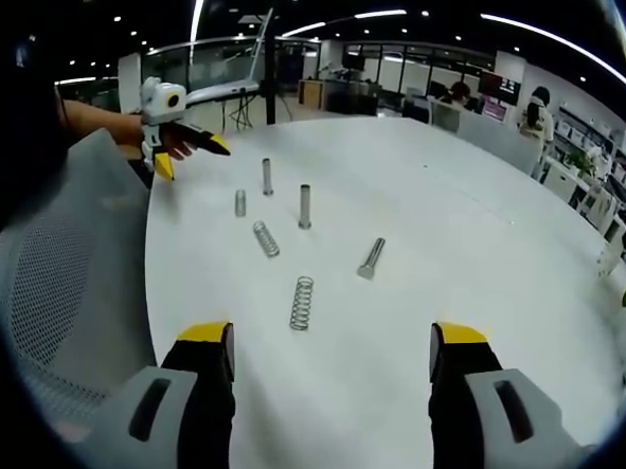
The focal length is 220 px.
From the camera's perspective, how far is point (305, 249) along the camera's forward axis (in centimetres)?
26.4

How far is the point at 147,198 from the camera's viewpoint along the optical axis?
36.2 cm

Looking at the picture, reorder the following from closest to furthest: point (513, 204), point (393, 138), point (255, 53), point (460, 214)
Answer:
point (460, 214) < point (513, 204) < point (255, 53) < point (393, 138)

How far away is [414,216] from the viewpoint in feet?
1.065

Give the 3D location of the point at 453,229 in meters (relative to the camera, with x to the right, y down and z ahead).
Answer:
(0.220, -0.008, 0.304)

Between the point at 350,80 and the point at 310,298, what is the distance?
5.285 meters

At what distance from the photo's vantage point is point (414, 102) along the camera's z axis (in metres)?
3.613

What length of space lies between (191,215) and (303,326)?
0.244 m

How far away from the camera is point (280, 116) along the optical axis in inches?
147.71

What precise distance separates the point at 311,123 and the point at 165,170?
25.20 inches

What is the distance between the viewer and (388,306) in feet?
0.668

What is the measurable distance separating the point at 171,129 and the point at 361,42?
5841mm

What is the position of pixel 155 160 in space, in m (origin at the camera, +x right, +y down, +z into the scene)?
(-0.232, -0.106, 0.256)

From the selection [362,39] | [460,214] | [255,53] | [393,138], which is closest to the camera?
[460,214]

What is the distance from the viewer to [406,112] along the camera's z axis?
3785mm

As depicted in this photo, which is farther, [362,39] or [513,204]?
[362,39]

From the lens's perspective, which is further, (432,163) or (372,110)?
(372,110)

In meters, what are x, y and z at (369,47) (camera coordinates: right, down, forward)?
(1.264, -4.446, 3.828)

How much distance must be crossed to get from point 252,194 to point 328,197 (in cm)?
12.5

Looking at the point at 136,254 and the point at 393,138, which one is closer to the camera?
the point at 136,254

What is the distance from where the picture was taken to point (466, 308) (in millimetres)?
195

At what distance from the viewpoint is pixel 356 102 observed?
4.328m

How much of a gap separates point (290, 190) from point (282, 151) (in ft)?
0.628
